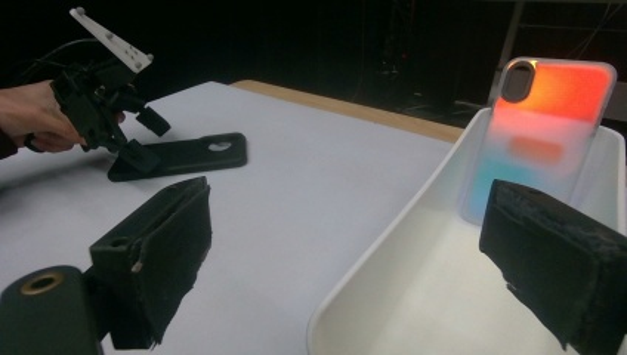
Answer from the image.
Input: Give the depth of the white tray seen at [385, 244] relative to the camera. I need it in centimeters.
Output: 15.9 cm
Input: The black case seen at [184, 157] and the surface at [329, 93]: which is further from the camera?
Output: The surface at [329, 93]
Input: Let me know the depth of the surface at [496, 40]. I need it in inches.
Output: 63.1 in
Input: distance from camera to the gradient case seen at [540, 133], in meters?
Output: 0.261 m
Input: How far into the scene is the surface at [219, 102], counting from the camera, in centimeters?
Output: 58.4 cm
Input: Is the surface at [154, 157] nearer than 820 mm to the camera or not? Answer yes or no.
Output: Yes
